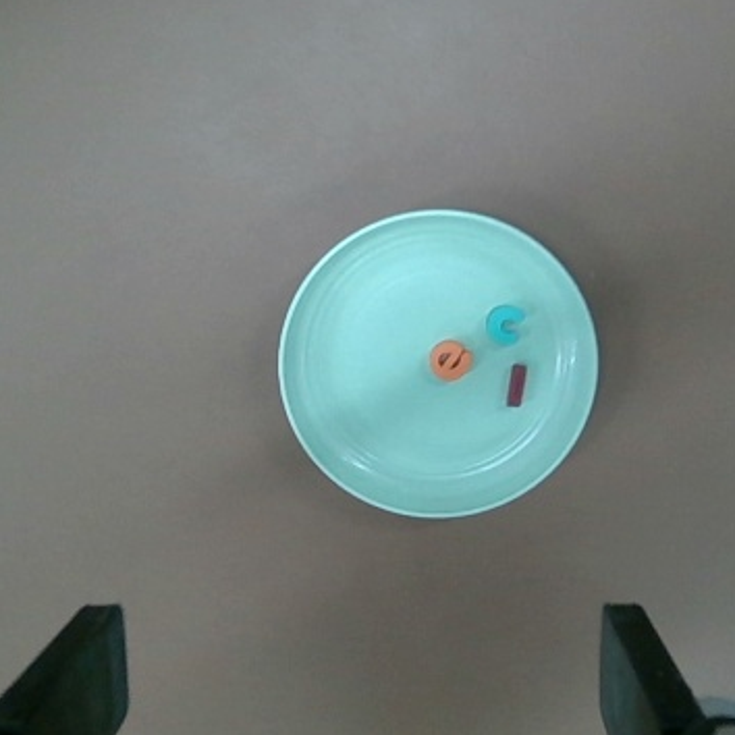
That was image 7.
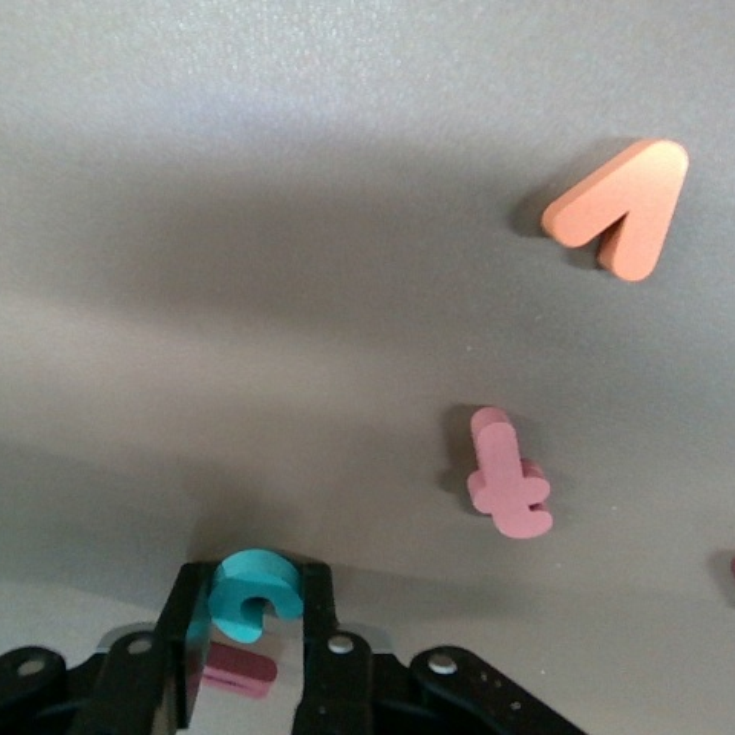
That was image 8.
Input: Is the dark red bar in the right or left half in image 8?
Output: left
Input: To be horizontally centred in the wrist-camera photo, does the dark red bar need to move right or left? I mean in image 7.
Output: left
